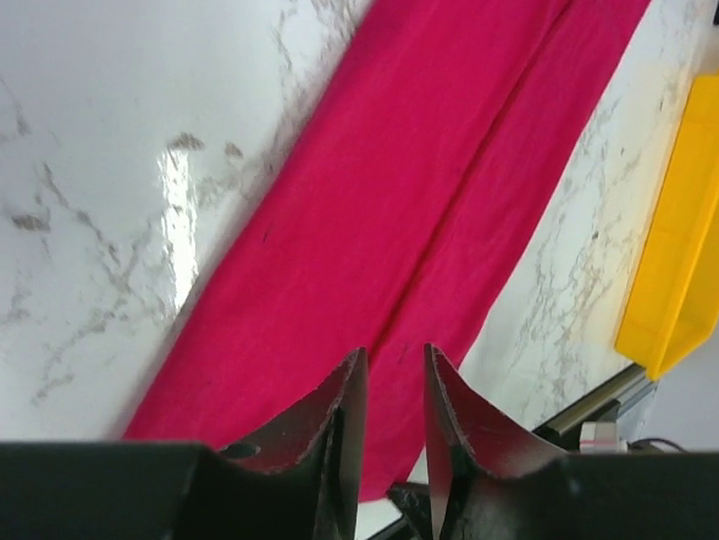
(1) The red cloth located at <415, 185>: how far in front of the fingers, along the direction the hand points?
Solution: I'd say 5.8 inches.
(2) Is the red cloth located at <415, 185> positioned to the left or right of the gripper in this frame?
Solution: Right!
